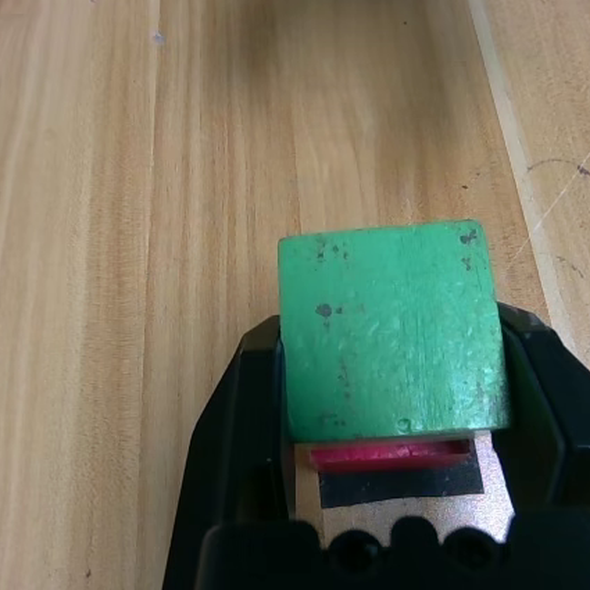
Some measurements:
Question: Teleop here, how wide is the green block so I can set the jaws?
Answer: 0.040 m

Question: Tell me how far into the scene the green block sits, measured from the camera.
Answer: 0.101 m

